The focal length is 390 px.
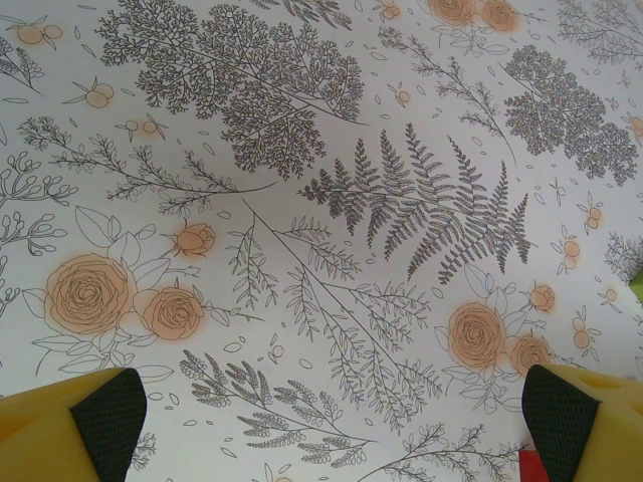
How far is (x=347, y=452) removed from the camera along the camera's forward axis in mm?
207

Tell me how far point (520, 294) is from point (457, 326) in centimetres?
5.2

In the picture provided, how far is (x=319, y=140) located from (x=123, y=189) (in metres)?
0.11

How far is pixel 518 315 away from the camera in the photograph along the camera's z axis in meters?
0.25

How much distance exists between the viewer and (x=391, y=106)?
25.5cm

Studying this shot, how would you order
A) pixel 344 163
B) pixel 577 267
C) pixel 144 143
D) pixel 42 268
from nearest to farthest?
pixel 42 268 → pixel 144 143 → pixel 344 163 → pixel 577 267

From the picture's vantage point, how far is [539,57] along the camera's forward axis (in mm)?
297

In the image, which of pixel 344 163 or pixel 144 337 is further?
pixel 344 163

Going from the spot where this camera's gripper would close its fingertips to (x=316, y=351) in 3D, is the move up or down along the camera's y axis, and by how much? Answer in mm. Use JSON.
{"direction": "down", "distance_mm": 26}

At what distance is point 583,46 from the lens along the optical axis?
312 millimetres

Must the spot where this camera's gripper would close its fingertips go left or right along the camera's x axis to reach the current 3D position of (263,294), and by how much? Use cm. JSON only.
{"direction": "left", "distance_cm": 3.5}

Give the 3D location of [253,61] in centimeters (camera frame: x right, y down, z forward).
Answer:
(-4.3, -10.9, 23.7)

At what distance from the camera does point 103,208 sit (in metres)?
0.20

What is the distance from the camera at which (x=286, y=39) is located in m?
0.25

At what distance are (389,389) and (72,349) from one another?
16.3cm

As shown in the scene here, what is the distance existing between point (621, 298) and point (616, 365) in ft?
0.15

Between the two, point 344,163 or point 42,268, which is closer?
point 42,268

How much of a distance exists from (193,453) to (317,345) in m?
0.08

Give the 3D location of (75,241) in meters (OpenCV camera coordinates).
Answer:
(-0.125, 0.000, 0.194)

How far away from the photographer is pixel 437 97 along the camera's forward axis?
266mm

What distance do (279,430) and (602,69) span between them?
359 mm

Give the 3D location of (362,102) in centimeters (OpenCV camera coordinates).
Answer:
(2.4, -8.9, 25.0)

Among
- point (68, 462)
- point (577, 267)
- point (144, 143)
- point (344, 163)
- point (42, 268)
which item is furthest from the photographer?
point (577, 267)

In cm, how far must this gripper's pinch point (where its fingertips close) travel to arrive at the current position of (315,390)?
12.4

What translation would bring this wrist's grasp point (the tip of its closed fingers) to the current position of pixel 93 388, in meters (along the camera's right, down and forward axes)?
(-0.049, -0.005, -0.015)

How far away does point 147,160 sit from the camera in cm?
21.0
